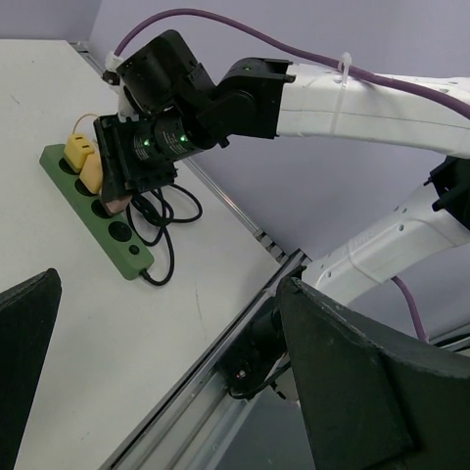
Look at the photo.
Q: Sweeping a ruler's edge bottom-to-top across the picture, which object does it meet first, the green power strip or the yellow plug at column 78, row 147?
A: The green power strip
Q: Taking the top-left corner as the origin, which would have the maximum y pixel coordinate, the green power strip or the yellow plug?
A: The green power strip
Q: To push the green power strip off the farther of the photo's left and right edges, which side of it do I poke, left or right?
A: Left
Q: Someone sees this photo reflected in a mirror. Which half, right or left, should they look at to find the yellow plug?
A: Right
